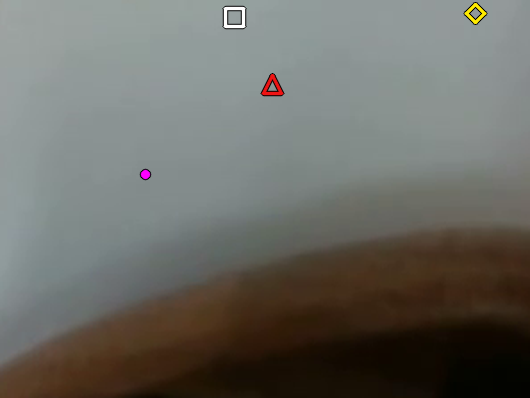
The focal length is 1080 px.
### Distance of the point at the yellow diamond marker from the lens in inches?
It's about 5.4 inches away.

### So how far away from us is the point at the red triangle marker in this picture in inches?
Somewhere near 5.5 inches.

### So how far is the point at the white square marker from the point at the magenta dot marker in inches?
About 0.9 inches.

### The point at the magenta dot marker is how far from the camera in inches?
Its depth is about 5.6 inches.

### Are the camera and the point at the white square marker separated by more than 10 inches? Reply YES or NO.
NO.

